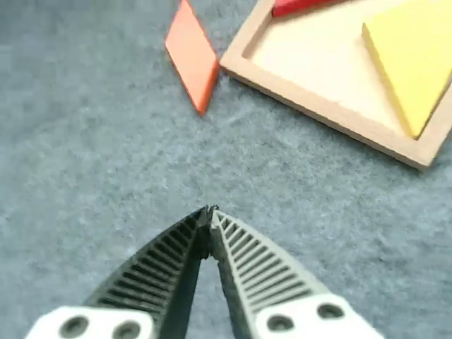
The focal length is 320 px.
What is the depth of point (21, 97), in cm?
22.9
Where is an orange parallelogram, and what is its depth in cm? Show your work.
Location: (193, 54)
Endpoints: (173, 66), (212, 48)
Apparent span = sqrt((212 - 173)^2 + (66 - 48)^2) = 43 px
Actual span ≈ 2.5 cm
Distance from the camera = focal length * actual span / apparent span = 320 * 2.5 / 43 = 18.6 cm
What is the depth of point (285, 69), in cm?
18.1
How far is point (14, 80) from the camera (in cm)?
23.4
